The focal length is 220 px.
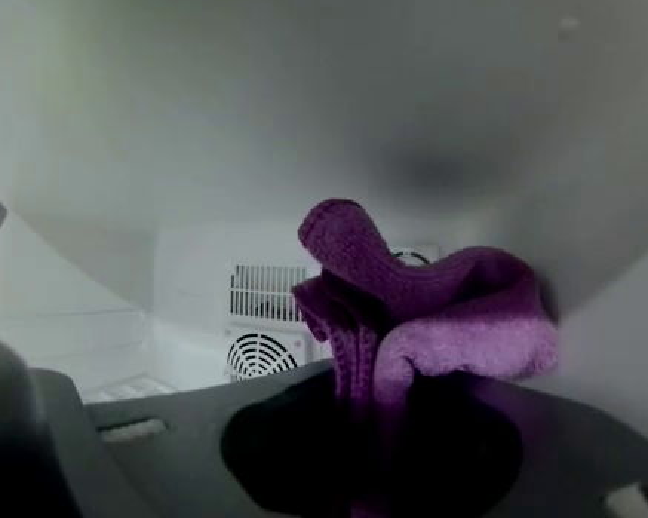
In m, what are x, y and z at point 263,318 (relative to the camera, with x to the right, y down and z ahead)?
(-0.052, 0.049, 0.188)

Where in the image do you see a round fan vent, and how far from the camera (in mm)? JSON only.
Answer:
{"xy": [264, 352], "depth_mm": 188}

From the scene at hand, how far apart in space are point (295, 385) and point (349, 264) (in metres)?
0.05

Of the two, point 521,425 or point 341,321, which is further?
point 341,321

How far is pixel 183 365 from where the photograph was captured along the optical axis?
0.736 ft

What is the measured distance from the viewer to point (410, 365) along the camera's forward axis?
0.08 m

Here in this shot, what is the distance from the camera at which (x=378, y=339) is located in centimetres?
8.6

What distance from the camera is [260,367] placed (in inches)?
7.40

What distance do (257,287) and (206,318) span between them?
0.07 meters

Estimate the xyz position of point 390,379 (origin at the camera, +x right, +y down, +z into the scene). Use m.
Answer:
(0.024, 0.046, 0.076)

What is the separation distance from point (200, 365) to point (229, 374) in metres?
0.04

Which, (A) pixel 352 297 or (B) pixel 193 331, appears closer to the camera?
(A) pixel 352 297

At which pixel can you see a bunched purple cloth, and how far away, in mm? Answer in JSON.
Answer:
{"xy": [442, 306], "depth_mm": 86}

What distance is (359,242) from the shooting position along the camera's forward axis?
0.08m

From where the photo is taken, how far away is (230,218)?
0.20 meters

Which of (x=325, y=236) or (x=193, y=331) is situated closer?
(x=325, y=236)

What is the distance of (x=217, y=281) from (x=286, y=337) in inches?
3.33

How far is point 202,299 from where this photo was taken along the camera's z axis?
21.1cm

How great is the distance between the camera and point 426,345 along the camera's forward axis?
0.249 feet
